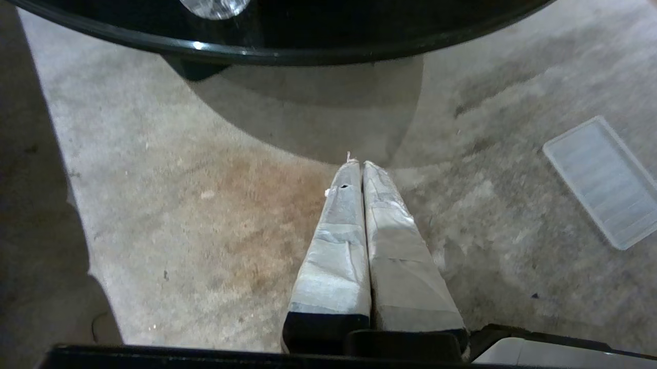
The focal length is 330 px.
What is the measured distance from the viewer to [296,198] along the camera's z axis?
2.243 ft

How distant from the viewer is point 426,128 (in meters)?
0.749

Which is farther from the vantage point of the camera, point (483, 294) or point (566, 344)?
point (483, 294)

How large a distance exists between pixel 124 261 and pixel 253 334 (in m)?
0.284

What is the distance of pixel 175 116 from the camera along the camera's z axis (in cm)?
72.4

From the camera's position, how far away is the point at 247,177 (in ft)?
2.268

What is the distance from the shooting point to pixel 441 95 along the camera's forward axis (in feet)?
2.550

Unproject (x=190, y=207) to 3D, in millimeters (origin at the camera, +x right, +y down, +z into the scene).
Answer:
(-277, 37, 665)

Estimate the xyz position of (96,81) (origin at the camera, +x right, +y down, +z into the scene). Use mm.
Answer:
(-522, -242, 738)

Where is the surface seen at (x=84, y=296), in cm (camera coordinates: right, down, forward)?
(-45.1, 20.0, 60.9)

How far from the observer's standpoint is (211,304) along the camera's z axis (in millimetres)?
613

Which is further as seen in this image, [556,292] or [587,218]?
[587,218]

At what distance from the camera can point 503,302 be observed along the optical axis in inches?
25.44

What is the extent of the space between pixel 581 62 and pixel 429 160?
50.7 centimetres

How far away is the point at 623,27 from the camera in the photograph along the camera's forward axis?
87.9cm

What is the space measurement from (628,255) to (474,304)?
359 millimetres

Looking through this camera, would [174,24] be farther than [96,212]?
No

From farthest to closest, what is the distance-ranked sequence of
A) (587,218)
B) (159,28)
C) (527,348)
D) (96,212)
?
1. (587,218)
2. (96,212)
3. (527,348)
4. (159,28)

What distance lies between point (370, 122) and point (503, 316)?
47.8 centimetres

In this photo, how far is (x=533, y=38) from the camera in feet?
2.780

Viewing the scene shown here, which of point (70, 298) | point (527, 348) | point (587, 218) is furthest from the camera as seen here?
point (587, 218)

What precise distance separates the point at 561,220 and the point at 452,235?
0.245 m

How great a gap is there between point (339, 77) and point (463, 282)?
523 mm
